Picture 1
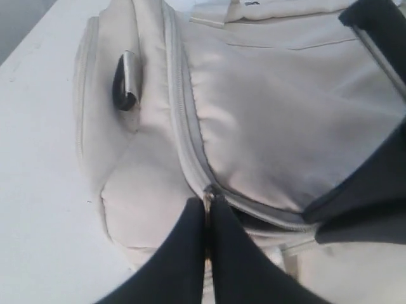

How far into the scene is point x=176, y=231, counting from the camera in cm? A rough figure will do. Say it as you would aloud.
nine centimetres
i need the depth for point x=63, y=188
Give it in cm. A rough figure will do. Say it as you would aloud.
forty-one centimetres
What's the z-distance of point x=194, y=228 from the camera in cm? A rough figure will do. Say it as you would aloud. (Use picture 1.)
nine centimetres
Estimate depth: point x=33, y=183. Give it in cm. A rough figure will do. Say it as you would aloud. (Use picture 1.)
forty-two centimetres
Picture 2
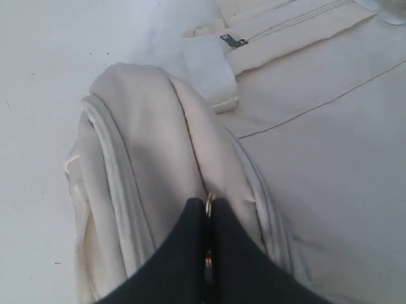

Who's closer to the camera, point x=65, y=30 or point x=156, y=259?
point x=156, y=259
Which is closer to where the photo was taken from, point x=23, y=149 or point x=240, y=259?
point x=240, y=259
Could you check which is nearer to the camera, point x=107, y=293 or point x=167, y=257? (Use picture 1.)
point x=167, y=257
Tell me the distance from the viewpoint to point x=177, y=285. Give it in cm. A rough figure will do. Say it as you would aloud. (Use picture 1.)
seven centimetres
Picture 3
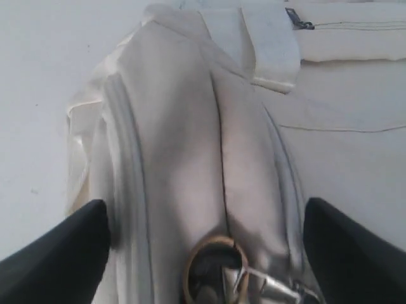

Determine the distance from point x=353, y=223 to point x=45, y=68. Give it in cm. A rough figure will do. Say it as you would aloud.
thirty centimetres
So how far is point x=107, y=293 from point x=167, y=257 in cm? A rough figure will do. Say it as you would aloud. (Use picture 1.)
thirty-two centimetres
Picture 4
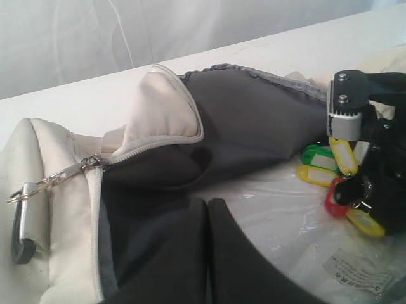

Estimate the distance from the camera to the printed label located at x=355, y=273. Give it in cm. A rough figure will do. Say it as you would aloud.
twenty-four centimetres
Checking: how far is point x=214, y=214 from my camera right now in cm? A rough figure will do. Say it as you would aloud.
ten centimetres
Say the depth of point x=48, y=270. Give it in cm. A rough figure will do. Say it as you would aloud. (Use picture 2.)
thirty-one centimetres
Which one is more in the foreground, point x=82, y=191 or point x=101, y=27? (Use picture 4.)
point x=82, y=191
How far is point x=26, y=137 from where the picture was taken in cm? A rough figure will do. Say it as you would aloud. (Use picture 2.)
thirty-seven centimetres
